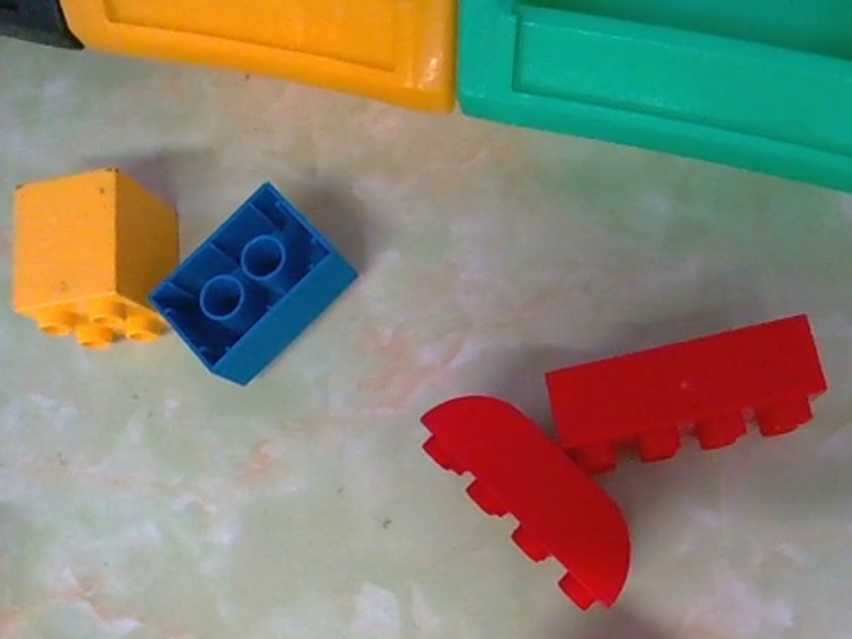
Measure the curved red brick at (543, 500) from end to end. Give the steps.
Actual size ≈ 6.0 cm
Opposite edges: (445, 402), (624, 581)
Size in the image = √((624 − 445)² + (581 − 402)²) = 253 px
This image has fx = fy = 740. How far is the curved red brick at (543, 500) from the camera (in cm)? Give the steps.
Depth = focal length × actual size ÷ size in the image = 740 × 6.0 ÷ 253 = 17.5 cm
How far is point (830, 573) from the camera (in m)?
0.192
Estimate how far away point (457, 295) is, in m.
0.220
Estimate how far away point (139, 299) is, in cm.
21.1
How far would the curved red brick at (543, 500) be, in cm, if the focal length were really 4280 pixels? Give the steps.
Depth = focal length × actual size ÷ size in the image = 4280 × 6.0 ÷ 253 = 101.5 cm
